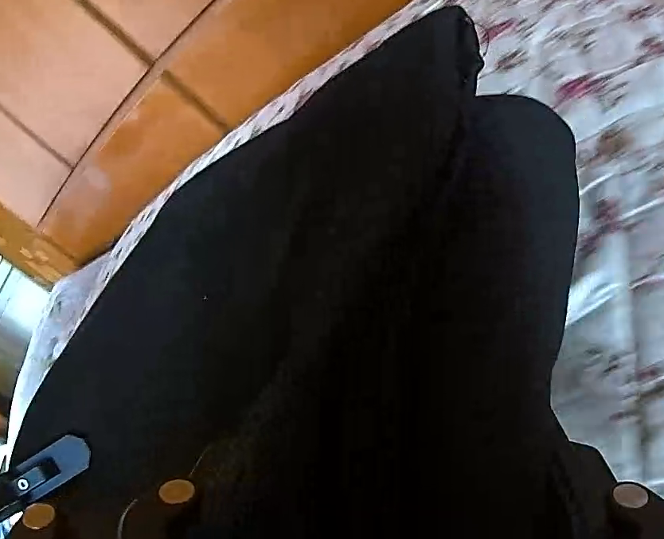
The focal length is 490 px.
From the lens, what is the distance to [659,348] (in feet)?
0.387

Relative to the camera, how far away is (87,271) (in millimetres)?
929

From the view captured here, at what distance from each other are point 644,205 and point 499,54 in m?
0.171

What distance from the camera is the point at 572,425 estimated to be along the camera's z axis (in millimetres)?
126

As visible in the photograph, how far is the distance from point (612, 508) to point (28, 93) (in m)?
0.982

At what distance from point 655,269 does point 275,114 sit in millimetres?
488

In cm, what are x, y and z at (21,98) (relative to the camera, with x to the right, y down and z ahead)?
(-59.8, -31.3, 75.0)

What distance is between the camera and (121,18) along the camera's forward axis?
586 millimetres

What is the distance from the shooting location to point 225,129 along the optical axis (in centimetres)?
71.9

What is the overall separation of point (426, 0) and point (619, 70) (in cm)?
29.8

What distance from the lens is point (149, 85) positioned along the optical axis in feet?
2.231

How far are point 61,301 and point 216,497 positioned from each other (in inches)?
41.20

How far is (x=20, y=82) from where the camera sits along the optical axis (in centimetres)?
71.9

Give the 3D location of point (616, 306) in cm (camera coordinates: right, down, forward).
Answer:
(9.0, 1.2, 13.6)

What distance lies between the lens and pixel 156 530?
69 millimetres

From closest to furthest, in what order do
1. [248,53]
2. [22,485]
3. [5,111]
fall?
[22,485] < [248,53] < [5,111]

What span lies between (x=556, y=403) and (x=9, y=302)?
3802 mm

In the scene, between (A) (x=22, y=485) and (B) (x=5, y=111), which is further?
(B) (x=5, y=111)

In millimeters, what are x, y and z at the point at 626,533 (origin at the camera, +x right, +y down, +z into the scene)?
(46, 44, 61)

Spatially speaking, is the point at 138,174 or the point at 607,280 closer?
the point at 607,280

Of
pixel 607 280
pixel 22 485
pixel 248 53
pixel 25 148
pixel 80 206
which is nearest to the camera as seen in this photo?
pixel 607 280

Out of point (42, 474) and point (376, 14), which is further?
point (376, 14)

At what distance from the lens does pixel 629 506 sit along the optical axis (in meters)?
0.064
